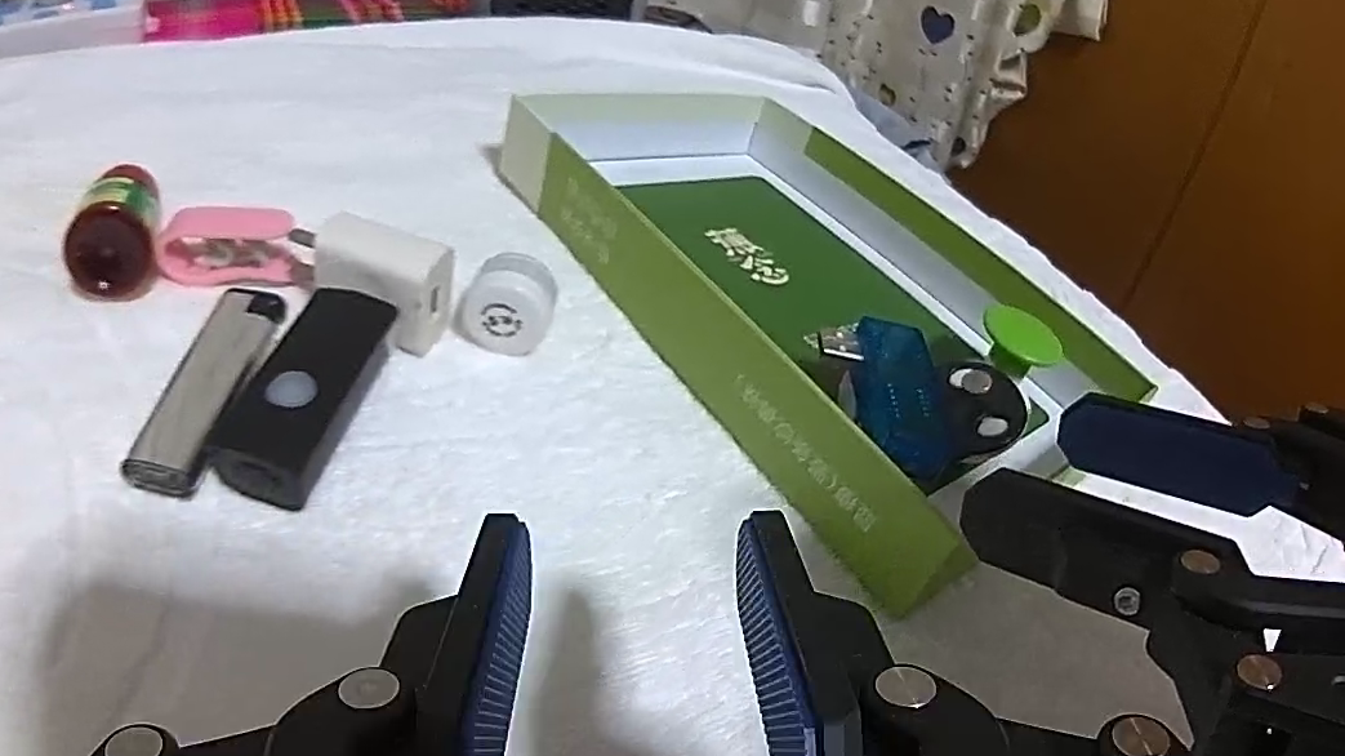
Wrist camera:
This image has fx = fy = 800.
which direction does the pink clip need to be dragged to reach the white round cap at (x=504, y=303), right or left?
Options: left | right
right
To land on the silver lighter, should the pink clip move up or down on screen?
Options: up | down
down
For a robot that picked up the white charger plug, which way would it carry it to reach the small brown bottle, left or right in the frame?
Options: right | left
left
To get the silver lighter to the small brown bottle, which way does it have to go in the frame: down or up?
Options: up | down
up
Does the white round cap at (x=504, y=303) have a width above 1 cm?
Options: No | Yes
Yes
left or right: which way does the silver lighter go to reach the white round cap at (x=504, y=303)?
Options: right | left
right
